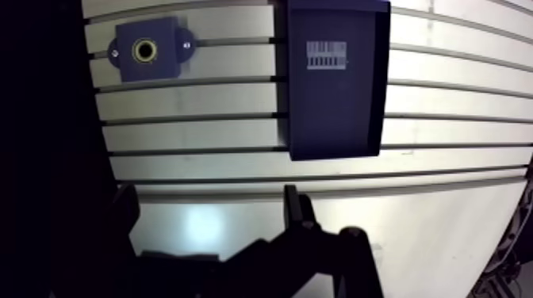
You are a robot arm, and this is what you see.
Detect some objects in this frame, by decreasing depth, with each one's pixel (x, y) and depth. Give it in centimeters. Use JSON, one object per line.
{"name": "dark blue tray", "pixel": [338, 50], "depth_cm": 35.6}
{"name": "blue square block", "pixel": [147, 49], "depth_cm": 33.4}

